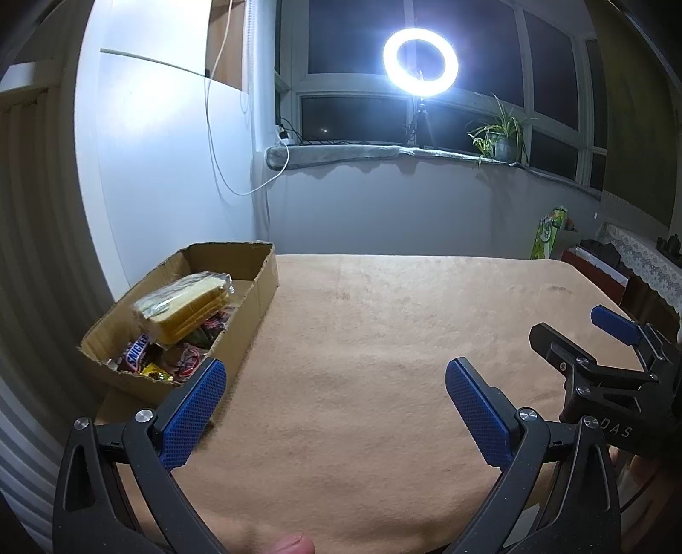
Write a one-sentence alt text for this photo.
Black grippers with blue pads reach over a covered table holding an open box of snacks, with a lit ring light by the window behind.
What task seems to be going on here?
handling packaged snacks with grippers
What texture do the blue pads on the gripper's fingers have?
a fine raised grid of bumps
Can you estimate how far the tan tablecloth @ (384, 341) is from the spot @ (256, 294)? Roughly is fine.
It comes to 139 millimetres.
